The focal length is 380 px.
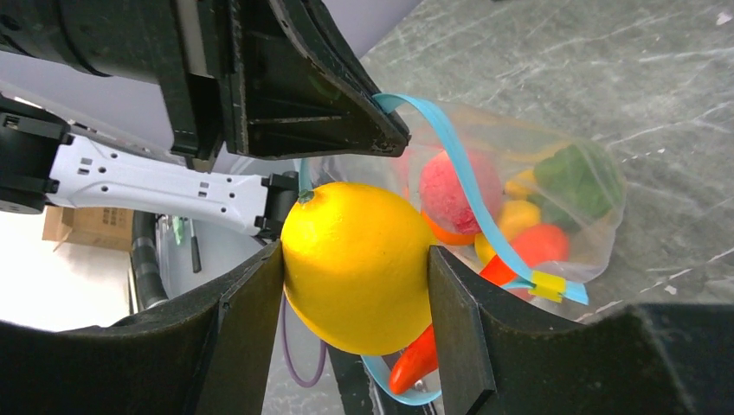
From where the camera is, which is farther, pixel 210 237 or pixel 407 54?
pixel 210 237

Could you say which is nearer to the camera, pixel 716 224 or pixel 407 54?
pixel 716 224

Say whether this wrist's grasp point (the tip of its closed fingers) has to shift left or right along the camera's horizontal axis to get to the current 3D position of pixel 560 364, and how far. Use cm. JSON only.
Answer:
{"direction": "right", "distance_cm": 3.0}

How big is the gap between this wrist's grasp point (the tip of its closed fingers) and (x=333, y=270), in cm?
2.0

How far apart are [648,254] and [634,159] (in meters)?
0.092

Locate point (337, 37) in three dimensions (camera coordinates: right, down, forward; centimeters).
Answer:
(-1.6, -7.3, 16.3)

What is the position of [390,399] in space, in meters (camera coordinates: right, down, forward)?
(0.020, 0.226, 0.435)

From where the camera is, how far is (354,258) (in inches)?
5.15

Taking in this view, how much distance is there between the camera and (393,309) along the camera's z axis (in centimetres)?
13.8

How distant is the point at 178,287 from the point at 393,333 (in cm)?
76.4

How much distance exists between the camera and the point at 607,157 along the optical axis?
1.221 feet

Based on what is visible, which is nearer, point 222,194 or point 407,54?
point 222,194

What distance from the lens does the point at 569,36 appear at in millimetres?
431

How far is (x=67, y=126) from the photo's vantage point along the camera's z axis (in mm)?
355

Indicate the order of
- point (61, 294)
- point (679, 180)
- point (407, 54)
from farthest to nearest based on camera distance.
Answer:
1. point (61, 294)
2. point (407, 54)
3. point (679, 180)

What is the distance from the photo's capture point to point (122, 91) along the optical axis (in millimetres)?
572

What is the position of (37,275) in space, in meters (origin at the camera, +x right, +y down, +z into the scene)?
(-2.083, 0.432, 2.302)

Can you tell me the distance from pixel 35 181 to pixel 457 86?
47.1cm

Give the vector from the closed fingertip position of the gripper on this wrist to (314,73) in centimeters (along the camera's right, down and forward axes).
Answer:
(-1.9, -7.5, 0.9)

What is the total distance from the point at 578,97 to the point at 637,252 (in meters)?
0.176

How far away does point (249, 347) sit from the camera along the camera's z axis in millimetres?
100

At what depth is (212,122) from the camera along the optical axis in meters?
0.163

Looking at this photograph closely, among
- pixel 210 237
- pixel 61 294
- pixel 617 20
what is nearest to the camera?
pixel 617 20

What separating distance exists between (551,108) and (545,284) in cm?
31.6

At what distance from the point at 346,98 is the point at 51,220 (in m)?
3.046

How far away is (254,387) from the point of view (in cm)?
10.5

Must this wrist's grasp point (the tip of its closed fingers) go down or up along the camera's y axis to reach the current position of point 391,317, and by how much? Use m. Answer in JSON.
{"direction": "down", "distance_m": 0.023}
